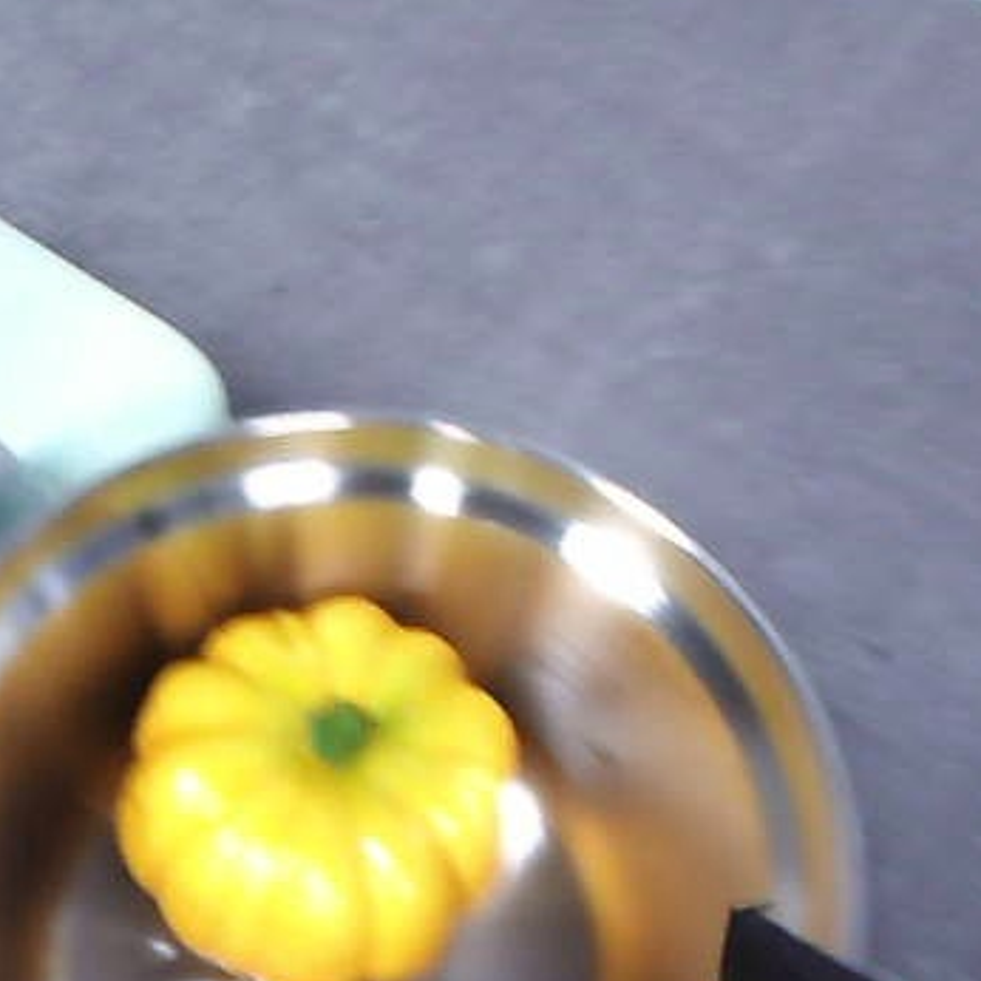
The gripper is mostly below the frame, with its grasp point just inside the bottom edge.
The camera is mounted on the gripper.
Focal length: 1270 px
Tell me if the tool tip is pointed at the yellow pumpkin with no more than 0.02 m of miss. Return JSON.
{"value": false}

Please estimate how far the yellow pumpkin lies ahead of the gripper tips along its pointing axis. I need it in meters. Roughly is fine. Return JSON.
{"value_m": 0.11}

